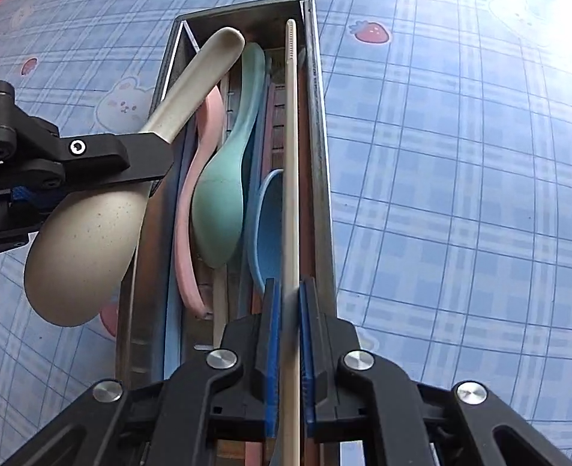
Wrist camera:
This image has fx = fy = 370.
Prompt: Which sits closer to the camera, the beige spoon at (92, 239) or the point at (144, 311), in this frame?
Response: the beige spoon at (92, 239)

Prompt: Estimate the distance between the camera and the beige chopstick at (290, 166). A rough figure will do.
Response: roughly 6 inches

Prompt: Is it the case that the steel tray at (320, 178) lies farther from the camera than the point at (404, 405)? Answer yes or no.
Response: yes

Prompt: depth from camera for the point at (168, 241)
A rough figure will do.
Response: roughly 8 inches

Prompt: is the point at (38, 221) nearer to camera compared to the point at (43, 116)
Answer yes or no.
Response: yes

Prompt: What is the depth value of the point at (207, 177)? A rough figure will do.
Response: roughly 7 inches

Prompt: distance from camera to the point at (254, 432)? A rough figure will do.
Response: roughly 3 inches

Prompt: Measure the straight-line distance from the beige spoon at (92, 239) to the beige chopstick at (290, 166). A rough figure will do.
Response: roughly 3 inches

